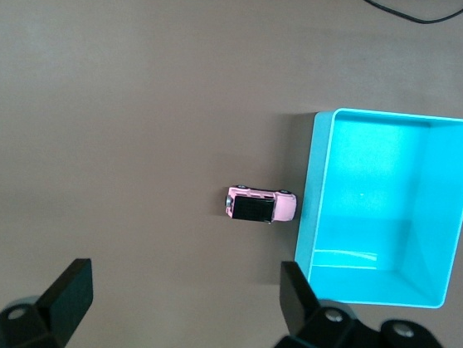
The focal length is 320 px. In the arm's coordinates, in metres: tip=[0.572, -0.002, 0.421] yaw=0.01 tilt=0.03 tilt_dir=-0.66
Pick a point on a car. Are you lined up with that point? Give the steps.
Car: pixel (246, 203)
Going straight down, the gripper lands at: (195, 151)
Offset right in the picture ~ 0.084 m
Offset up in the picture ~ -0.085 m
Picture right, in the arm's axes = (cos(yaw), sin(yaw)) = (cos(0.01), sin(0.01)) = (1.000, 0.010)
Picture up, in the arm's axes = (-sin(yaw), cos(yaw)) = (-0.010, 1.000)
Move = offset right * picture right + offset up * picture up = 0.084 * (1.000, 0.010) + (-0.085) * (-0.010, 1.000) = (0.085, -0.084) m
New position = tip + move = (0.572, -0.002) + (0.085, -0.084) = (0.657, -0.086) m
Distance to move = sqrt(0.085**2 + (-0.084)**2) = 0.120 m
Lined up (within 0.02 m)? 0.120 >= 0.02, so no
